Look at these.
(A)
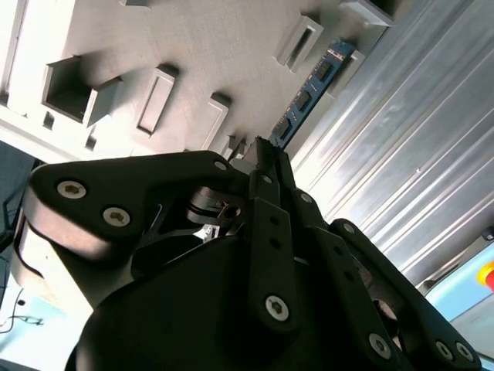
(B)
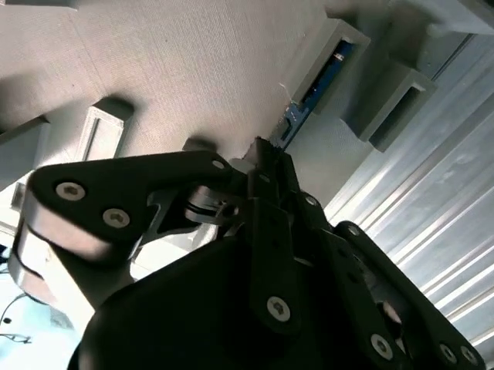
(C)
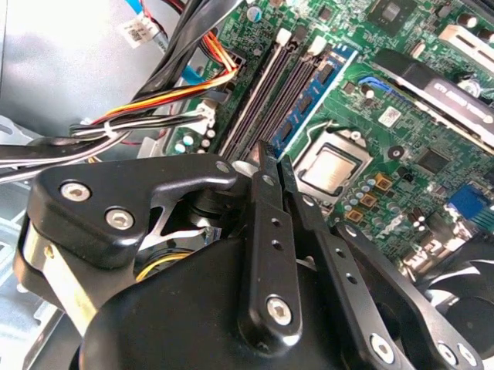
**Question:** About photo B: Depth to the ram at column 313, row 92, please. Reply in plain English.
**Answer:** About 0.127 metres from the camera.

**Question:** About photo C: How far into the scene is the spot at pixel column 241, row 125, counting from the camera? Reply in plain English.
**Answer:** Roughly 0.216 metres.

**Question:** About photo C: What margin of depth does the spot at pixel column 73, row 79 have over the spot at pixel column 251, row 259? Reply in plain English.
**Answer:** Something like 0.156 metres.

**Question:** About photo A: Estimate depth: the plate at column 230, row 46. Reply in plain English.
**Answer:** Roughly 0.233 metres.

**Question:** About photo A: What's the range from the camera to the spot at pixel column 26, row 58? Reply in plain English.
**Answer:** Looks like 0.249 metres.

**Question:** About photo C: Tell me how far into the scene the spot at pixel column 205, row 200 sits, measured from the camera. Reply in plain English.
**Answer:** I'd say 0.113 metres.

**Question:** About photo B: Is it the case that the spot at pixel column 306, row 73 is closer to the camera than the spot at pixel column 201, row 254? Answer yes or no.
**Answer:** no

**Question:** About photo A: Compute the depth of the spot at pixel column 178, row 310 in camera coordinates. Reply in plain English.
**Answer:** It's roughly 0.063 metres from the lens.

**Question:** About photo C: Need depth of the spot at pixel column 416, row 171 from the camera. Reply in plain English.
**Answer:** I'd estimate 0.242 metres.

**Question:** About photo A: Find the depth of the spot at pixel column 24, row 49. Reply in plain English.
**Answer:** It's 0.246 metres away.

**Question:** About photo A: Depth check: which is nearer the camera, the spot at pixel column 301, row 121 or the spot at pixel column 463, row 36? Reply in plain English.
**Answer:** The spot at pixel column 301, row 121 is in front.

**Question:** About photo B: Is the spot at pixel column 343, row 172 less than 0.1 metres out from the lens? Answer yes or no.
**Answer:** no

